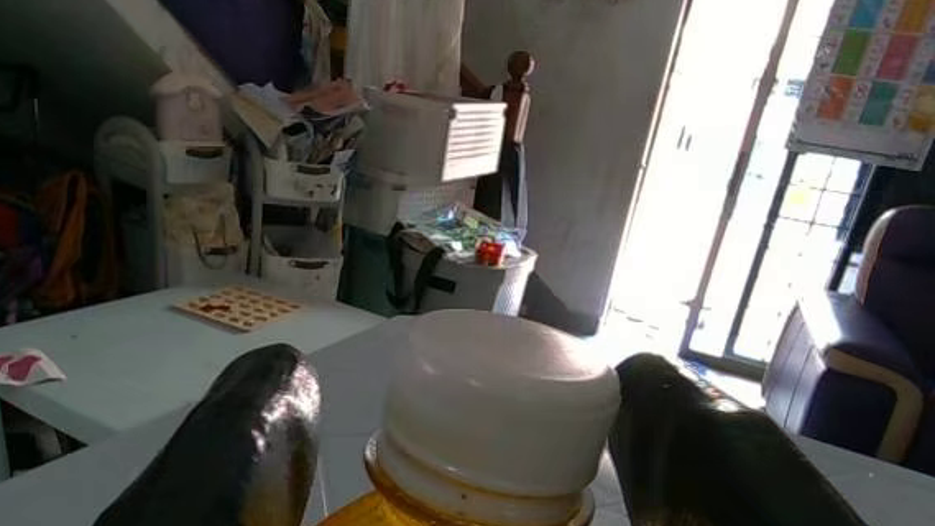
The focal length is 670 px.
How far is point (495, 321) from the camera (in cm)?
9.5
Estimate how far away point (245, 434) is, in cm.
7.3
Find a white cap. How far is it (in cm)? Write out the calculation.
Location: (502, 405)
Endpoints: (388, 393), (602, 448)
Span in the image = sqrt((602 - 388)**2 + (448 - 393)**2) = 221 px
Physical span ~ 2.7 cm
Distance = focal length * physical span / span in the image = 670 * 2.7 / 221 = 8.2 cm
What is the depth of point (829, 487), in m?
0.067
